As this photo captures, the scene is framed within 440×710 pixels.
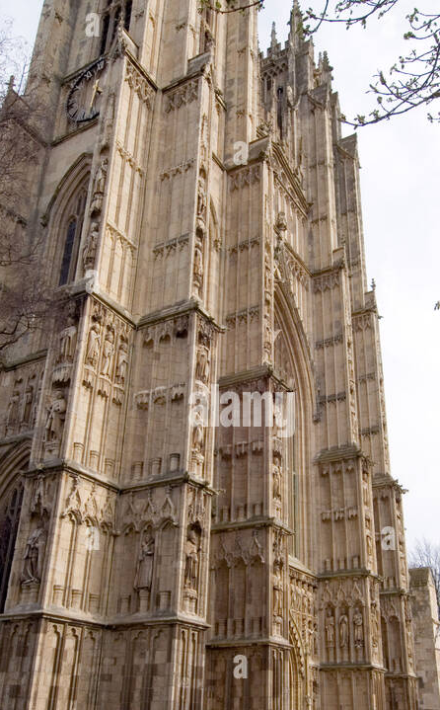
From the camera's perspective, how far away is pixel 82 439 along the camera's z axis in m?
16.9

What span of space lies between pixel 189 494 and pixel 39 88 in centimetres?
2059

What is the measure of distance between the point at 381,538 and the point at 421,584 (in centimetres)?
485

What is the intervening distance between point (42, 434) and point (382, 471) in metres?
18.0

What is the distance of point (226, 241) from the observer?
2550 centimetres

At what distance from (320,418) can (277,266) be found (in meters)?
6.42

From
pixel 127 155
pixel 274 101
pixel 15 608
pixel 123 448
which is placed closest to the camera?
pixel 15 608

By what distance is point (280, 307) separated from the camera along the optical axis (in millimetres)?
28647

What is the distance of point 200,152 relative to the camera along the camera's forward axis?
73.3ft

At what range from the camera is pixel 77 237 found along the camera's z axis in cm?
2545

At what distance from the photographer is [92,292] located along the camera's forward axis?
723 inches

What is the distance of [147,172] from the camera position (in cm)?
2328

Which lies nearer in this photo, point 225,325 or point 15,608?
point 15,608

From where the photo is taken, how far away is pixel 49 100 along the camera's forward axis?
30.0m

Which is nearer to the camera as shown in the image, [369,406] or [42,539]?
[42,539]

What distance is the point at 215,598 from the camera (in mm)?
18802

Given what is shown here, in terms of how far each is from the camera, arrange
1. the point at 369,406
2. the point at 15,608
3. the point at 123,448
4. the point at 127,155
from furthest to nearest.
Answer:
the point at 369,406 > the point at 127,155 > the point at 123,448 > the point at 15,608

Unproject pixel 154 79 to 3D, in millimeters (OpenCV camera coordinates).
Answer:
(-2214, -9250, 25239)

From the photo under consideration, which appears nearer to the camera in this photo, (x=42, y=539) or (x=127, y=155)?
(x=42, y=539)

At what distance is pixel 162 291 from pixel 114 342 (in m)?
2.36

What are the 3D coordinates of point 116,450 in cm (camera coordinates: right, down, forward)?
(-272, 257, 1800)

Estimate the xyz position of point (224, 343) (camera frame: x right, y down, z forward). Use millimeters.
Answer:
(163, -317, 23369)

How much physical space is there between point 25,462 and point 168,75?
14.4 metres
